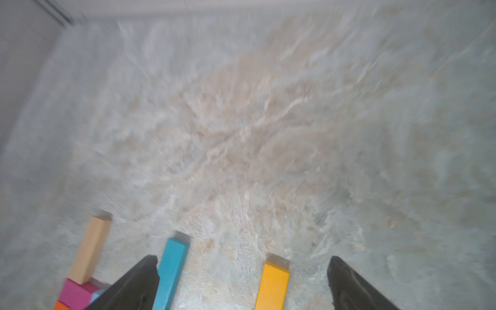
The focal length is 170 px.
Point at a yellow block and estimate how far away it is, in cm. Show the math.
Location: (271, 296)
Opposite edges: (260, 285), (286, 291)
Apparent size = √((286 − 260)² + (291 − 285)²) = 27 px
Real size ≈ 2.9 cm
Distance = focal length × real size / apparent size = 170 × 2.9 / 27 = 18.3 cm
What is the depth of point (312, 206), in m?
0.223
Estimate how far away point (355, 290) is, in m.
0.070
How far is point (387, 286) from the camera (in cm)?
18.6
